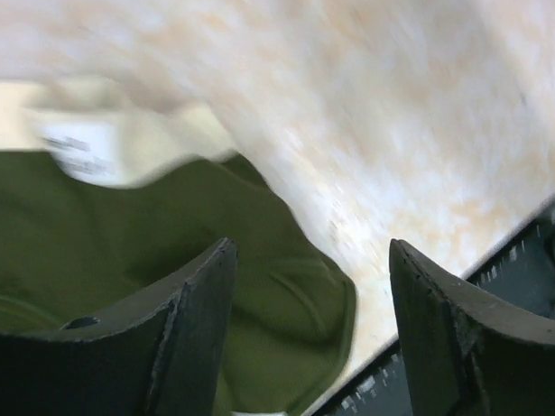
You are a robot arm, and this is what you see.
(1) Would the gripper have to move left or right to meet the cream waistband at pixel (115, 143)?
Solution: left
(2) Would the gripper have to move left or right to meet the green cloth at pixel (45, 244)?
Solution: left
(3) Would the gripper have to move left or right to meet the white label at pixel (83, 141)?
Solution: left
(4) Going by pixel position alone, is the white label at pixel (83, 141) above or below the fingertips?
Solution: above
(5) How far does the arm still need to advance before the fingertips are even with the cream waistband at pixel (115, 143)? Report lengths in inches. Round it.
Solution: 2
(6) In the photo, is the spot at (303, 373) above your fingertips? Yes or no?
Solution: no
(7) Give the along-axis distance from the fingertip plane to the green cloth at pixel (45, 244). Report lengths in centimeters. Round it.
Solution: 4
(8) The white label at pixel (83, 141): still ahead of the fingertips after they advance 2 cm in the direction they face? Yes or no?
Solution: yes
